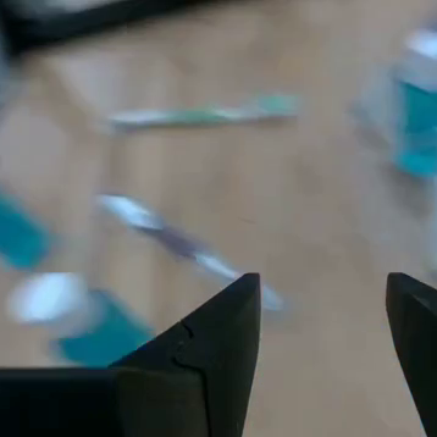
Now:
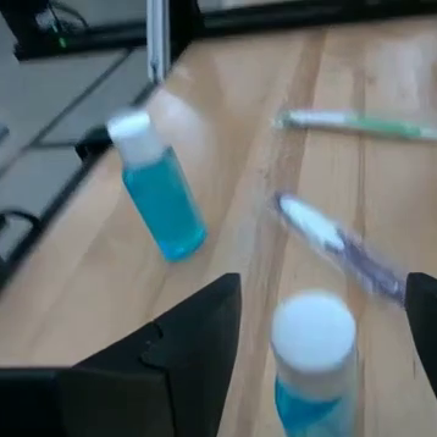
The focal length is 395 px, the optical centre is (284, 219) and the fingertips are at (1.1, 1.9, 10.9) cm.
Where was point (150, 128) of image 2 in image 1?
out of view
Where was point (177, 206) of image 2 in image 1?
[12, 226]
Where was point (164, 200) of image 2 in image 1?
out of view
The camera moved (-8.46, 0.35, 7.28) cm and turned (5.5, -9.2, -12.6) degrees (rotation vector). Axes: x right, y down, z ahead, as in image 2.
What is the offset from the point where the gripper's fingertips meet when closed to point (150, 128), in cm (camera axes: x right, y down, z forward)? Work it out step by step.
In image 1: out of view, so can't triangulate
Depth by eye ~ 20.2 cm
Right of the camera = (x - centre x) * depth / focal length = (150 - 284) * 20.2 / 395 = -6.9 cm
Down from the camera = (y - centre y) * depth / focal length = (128 - 219) * 20.2 / 395 = -4.7 cm
From the fingertips = (right, down, depth) - fingertips = (-6.9, -4.7, 20.2) - (1.1, 1.9, 10.9) = (-8.0, -6.6, 9.3) cm
Between the fingers? no
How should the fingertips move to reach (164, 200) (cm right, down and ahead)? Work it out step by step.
In image 1: out of view, so can't triangulate
Depth by eye ~ 22.4 cm
Right of the camera = (x - centre x) * depth / focal length = (164 - 284) * 22.4 / 395 = -6.8 cm
Down from the camera = (y - centre y) * depth / focal length = (200 - 219) * 22.4 / 395 = -1.1 cm
From the fingertips = (right, down, depth) - fingertips = (-6.8, -1.1, 22.4) - (1.1, 1.9, 10.9) = (-7.9, -3.0, 11.5) cm
Between the fingers? no
